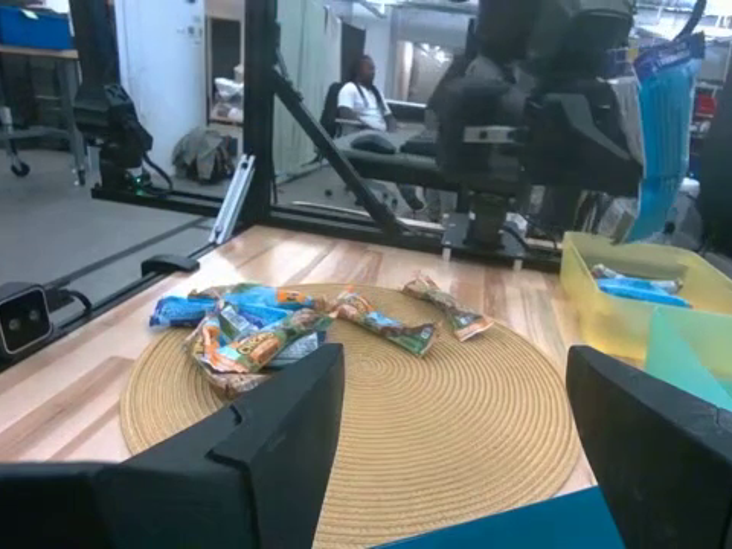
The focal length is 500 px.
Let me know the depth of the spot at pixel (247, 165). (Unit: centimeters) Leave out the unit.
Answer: 65.7
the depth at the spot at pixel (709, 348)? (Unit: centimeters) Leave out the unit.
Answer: 46.3
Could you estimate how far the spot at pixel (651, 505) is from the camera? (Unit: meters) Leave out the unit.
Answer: 0.072
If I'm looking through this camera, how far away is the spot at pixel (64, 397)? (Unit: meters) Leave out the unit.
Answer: 0.359
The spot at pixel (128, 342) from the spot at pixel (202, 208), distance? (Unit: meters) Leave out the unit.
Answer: 0.297
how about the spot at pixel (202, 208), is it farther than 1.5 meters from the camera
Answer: no
